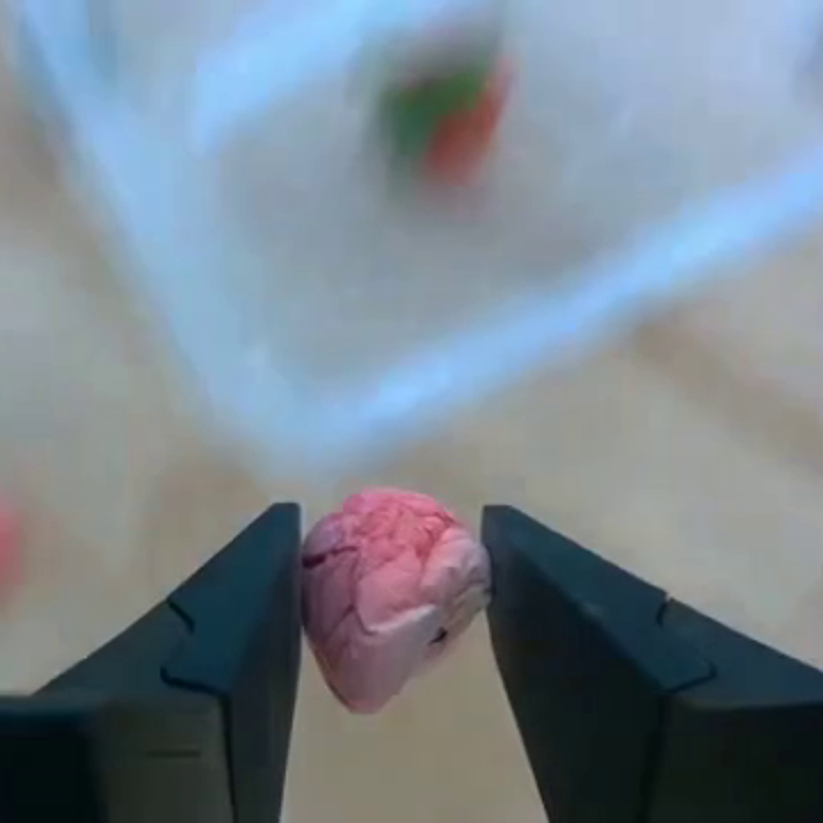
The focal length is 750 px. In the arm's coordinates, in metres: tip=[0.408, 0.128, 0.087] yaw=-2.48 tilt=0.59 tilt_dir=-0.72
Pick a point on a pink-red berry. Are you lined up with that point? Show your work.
Pink-red berry: at (392, 597)
Where the gripper would land: (411, 533)
Offset right in the picture: about -0.002 m
Offset up in the picture: about -0.009 m
Picture right, in the arm's axes = (cos(yaw), sin(yaw)) = (cos(-2.48), sin(-2.48)) = (-0.789, -0.614)
Picture up, in the arm's axes = (-sin(yaw), cos(yaw)) = (0.614, -0.789)
Move = offset right * picture right + offset up * picture up = -0.002 * (-0.789, -0.614) + (-0.009) * (0.614, -0.789) = (-0.004, 0.008) m
Target = tip + move = (0.408, 0.128) + (-0.004, 0.008) = (0.404, 0.136) m
Length of the move = sqrt((-0.004)^2 + 0.008^2) = 0.009 m
Lined up (within 0.02 m)? 0.009 < 0.02, so yes
